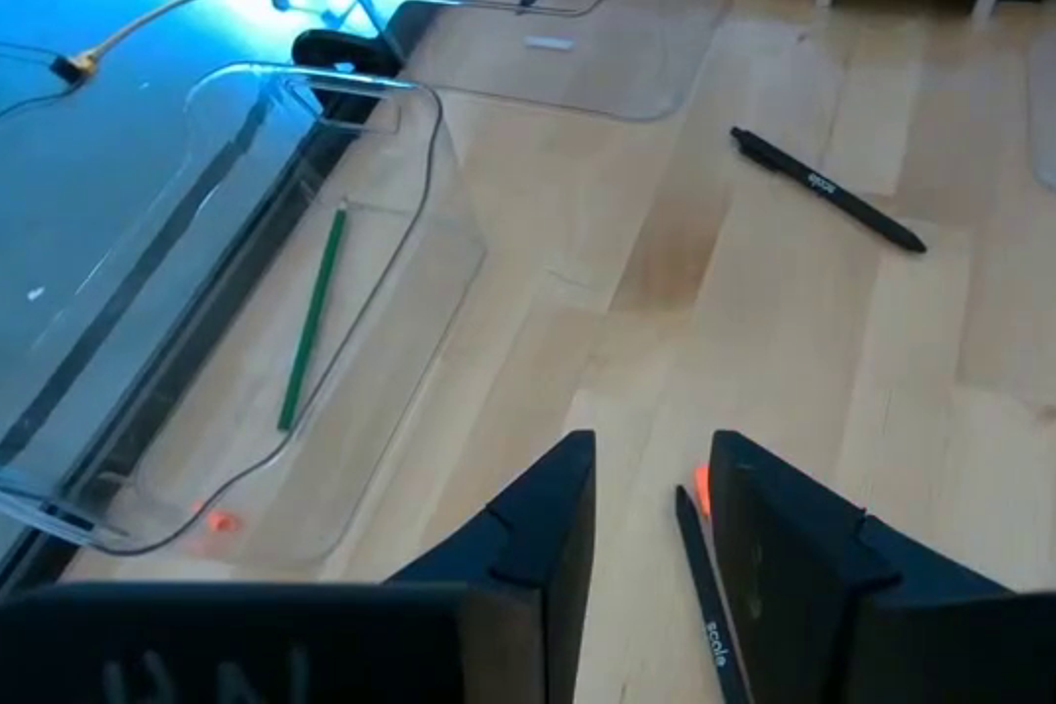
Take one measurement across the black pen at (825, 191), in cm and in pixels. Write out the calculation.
Physical size ~ 14.2 cm
Edge pixels: (731, 133), (924, 251)
Size in the image = sqrt((924 - 731)**2 + (251 - 133)**2) = 226 px
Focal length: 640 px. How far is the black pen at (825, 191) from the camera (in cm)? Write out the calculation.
Depth = focal length * physical size / size in the image = 640 * 14.2 / 226 = 40.2 cm
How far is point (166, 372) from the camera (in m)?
0.40
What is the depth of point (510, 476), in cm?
33.8
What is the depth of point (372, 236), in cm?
43.3
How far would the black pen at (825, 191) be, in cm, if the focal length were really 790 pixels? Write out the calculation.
Depth = focal length * physical size / size in the image = 790 * 14.2 / 226 = 49.6 cm
